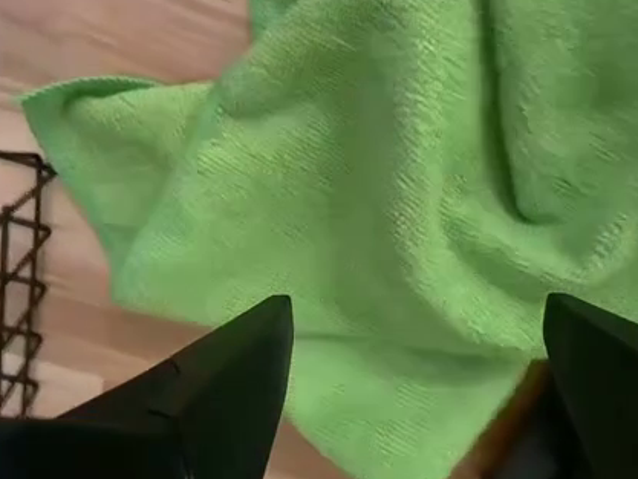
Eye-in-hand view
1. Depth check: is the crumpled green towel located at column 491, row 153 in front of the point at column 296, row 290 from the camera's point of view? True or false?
True
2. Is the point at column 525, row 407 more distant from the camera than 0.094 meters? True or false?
True
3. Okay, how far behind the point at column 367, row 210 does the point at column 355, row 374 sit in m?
0.038 meters
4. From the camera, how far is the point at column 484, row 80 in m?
0.140 meters
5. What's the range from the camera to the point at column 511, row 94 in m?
0.139 meters
